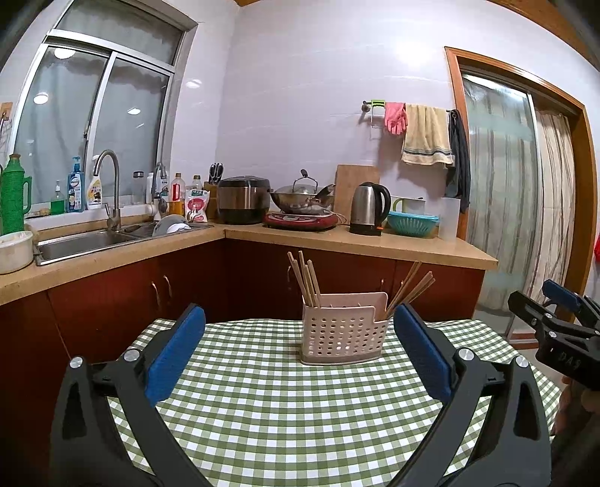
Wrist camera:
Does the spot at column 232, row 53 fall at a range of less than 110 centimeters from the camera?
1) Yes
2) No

2

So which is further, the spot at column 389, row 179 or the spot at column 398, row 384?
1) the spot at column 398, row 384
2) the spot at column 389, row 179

2

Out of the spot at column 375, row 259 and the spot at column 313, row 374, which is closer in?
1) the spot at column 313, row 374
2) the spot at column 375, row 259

1

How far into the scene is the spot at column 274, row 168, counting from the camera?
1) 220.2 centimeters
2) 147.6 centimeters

2

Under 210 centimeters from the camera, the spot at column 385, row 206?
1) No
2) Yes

2

